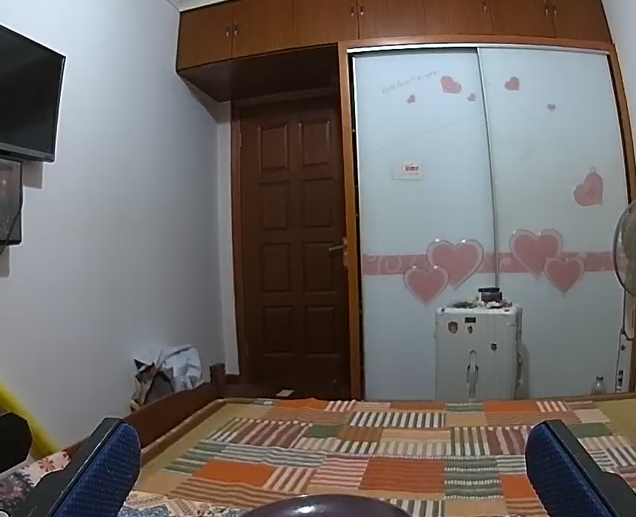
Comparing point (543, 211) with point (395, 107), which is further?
point (395, 107)

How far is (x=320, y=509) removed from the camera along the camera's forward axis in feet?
1.501

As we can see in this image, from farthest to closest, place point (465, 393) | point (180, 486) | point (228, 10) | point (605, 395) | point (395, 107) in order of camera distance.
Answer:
point (228, 10) > point (395, 107) > point (465, 393) > point (605, 395) > point (180, 486)

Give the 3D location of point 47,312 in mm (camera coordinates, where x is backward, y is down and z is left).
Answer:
(-1549, 188, 1048)

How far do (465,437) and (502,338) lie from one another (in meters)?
0.790

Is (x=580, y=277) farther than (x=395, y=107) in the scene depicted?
No

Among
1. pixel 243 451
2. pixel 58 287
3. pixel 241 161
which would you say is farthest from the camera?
pixel 241 161

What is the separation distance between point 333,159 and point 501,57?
1.286 meters

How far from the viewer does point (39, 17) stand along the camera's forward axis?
143.6cm

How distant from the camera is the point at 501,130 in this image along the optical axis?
2200 millimetres

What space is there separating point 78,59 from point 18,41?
48.0cm

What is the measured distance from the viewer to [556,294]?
2.104 metres

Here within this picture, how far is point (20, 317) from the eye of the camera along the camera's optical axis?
1.399 meters

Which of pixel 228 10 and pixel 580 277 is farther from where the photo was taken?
pixel 228 10

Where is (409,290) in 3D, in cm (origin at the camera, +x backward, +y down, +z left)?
(-231.2, 16.0, -46.7)

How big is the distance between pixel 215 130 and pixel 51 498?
3.357 m

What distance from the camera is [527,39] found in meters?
2.141

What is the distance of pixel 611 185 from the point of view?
2039 millimetres

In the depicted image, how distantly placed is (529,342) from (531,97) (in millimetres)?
1293

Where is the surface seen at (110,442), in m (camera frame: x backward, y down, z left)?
(-0.093, 0.042, 0.049)

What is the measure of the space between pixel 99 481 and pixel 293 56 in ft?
9.030

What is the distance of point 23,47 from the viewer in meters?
1.283

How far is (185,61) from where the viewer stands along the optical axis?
2.606 m
